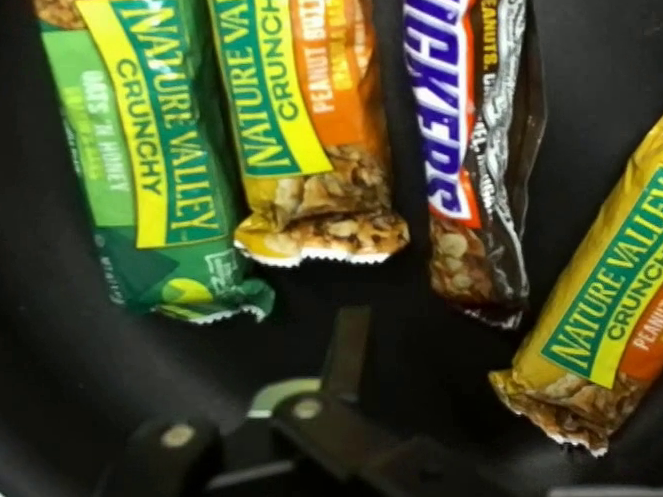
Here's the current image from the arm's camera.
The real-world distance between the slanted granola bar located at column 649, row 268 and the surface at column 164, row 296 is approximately 14.0 cm.
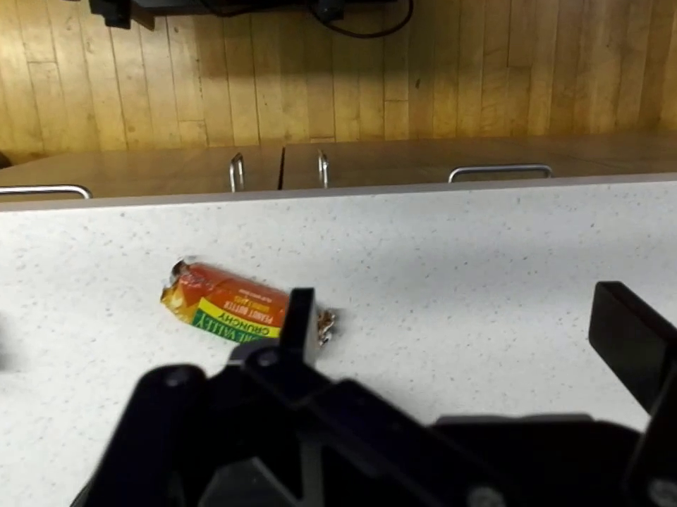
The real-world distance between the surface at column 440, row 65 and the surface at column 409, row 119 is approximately 13.9 cm.
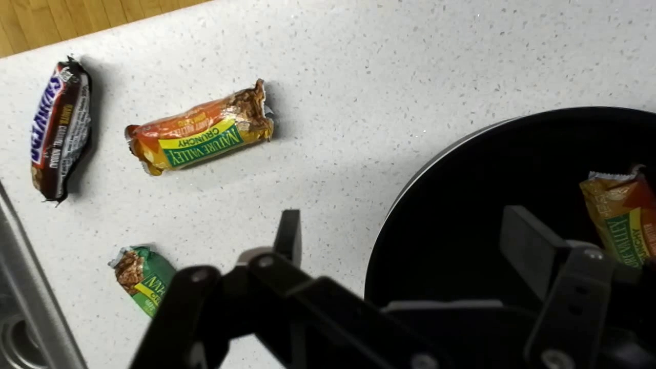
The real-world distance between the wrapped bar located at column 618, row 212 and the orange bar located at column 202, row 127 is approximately 31.9 cm.
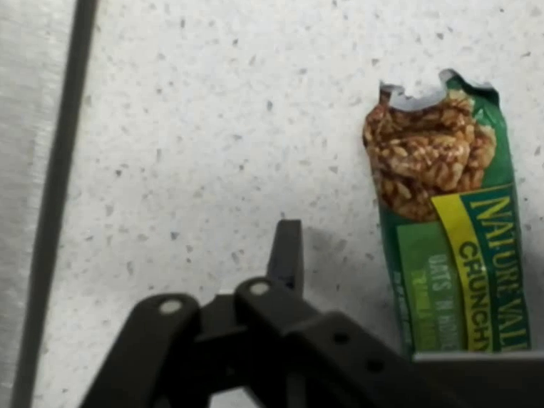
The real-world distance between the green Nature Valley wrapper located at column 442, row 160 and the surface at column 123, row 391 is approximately 9.7 cm.
